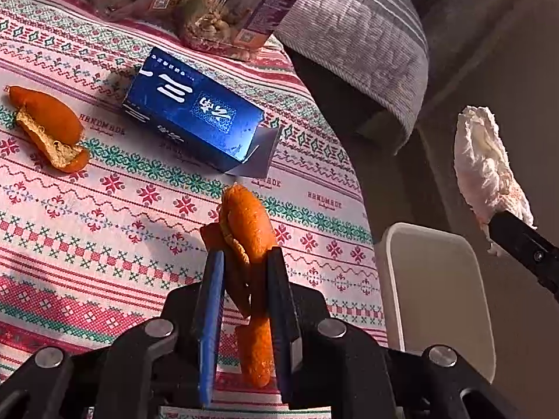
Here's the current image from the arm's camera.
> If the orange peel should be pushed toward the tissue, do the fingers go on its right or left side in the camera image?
left
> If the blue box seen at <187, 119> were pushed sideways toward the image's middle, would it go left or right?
right
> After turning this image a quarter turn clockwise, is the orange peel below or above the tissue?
above
